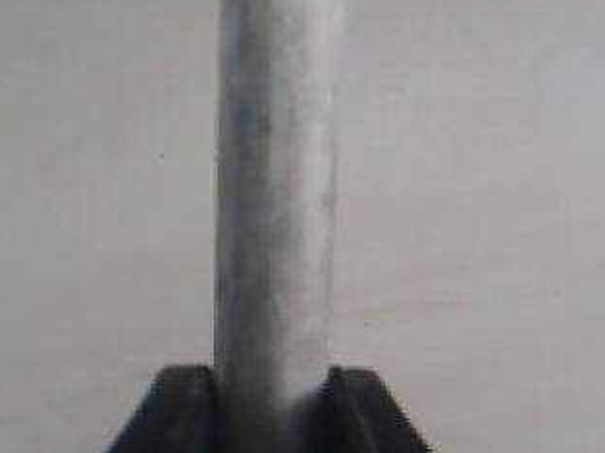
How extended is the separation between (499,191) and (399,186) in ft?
0.105

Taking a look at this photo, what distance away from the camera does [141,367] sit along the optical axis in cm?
28.1

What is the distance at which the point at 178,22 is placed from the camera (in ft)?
0.904

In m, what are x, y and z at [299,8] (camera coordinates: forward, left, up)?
(0.100, 0.000, 0.023)

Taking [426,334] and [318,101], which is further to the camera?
[426,334]

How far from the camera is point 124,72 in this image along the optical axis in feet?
0.898

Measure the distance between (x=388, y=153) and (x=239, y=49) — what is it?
19.0 cm

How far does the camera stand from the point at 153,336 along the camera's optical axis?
0.281 metres

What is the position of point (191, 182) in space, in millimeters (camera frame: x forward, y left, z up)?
(280, 33, 13)

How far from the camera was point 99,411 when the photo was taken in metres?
0.280

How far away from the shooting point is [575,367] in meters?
0.305

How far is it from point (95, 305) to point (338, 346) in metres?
0.074

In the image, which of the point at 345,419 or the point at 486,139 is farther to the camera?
the point at 486,139

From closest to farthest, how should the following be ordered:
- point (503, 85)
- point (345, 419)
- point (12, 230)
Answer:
1. point (345, 419)
2. point (12, 230)
3. point (503, 85)

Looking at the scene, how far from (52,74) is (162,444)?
0.645 ft

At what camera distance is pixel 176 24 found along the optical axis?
276mm

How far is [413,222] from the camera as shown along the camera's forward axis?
293 millimetres

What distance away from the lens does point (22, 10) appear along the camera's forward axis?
10.53 inches

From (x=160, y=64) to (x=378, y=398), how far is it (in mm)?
187

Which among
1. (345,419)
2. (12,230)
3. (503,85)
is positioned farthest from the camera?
(503,85)

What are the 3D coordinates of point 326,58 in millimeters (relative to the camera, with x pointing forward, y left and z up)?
(103, -3, 18)

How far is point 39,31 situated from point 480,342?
163 millimetres
